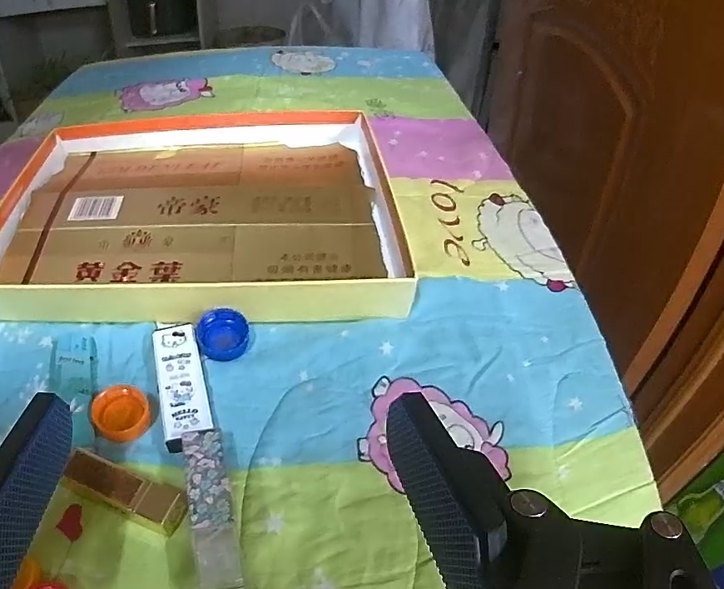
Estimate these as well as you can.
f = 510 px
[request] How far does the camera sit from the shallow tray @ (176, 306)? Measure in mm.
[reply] around 287 mm
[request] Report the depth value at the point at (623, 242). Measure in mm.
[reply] around 681 mm
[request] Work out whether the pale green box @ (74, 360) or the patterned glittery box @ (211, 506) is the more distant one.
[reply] the pale green box
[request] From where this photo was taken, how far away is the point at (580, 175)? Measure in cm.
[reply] around 81 cm
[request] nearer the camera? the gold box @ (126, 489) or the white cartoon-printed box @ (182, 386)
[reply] the gold box
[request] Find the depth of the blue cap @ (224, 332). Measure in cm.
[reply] around 29 cm
